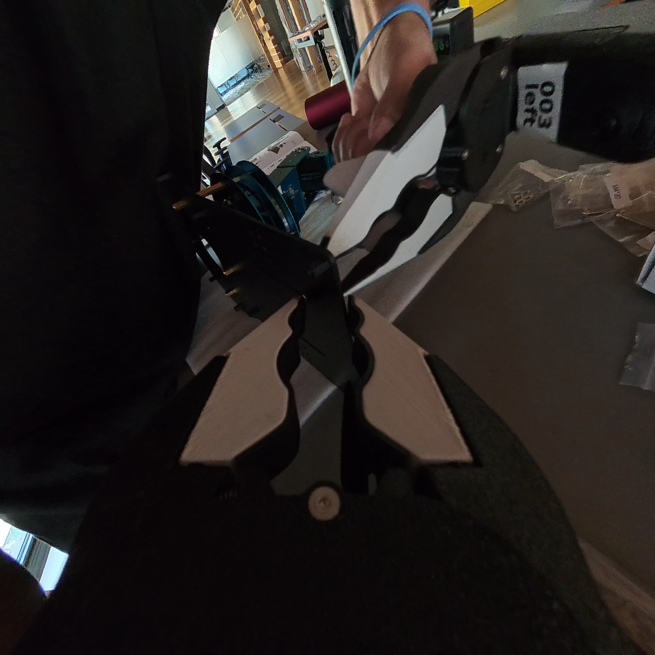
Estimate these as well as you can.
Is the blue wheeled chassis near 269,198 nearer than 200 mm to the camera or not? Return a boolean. False
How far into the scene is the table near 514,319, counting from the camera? Roughly 7.5 in
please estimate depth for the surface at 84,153 Roughly 7.3 in
